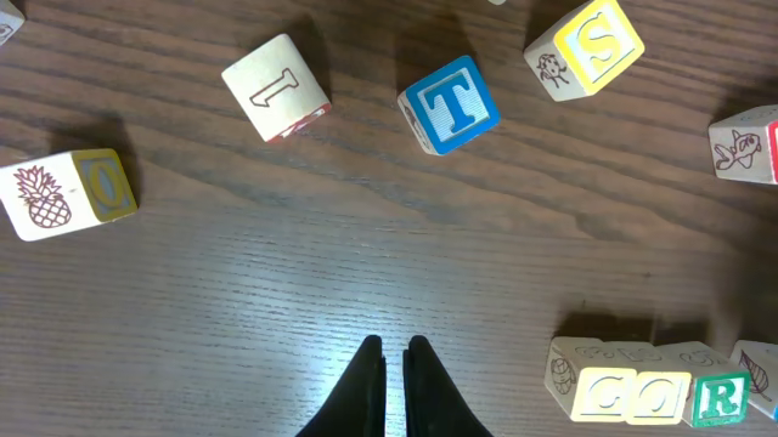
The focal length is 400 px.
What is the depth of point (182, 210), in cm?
18.5
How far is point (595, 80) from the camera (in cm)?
16.1
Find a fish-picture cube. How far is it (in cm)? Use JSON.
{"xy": [748, 143], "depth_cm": 18.3}
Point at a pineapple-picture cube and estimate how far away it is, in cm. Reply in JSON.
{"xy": [67, 193], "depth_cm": 15.0}
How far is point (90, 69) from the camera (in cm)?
17.0
